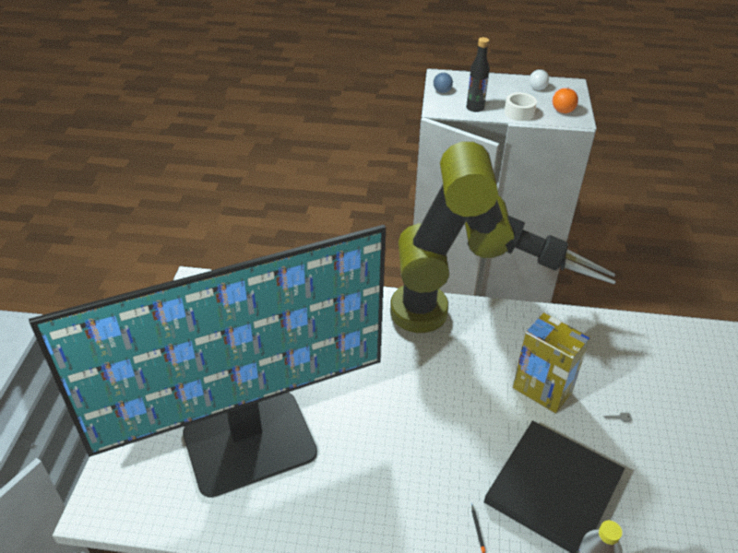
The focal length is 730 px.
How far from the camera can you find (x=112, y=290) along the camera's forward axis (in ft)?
9.260

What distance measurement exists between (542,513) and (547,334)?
31.5 centimetres

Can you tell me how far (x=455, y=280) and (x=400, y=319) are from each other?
1126mm

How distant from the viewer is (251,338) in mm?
1166

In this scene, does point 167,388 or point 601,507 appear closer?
point 167,388

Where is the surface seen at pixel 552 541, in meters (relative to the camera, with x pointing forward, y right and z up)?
(1.216, 0.305, -0.442)

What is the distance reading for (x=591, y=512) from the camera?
4.040ft

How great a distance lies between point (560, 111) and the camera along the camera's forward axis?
2.318m

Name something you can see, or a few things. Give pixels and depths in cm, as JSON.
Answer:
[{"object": "monitor", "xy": [221, 356], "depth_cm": 116.5}, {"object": "box", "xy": [550, 361], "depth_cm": 134.0}]

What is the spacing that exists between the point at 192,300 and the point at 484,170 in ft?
1.870

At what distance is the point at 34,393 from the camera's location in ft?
5.798

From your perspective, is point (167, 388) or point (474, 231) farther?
point (474, 231)

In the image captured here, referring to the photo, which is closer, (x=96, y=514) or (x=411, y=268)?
(x=96, y=514)

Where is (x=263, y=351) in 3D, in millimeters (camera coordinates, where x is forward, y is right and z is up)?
(1197, -173, -123)

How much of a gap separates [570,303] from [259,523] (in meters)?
1.866

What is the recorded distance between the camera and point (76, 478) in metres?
2.056

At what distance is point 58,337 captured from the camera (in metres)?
1.009

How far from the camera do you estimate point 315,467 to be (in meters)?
1.316
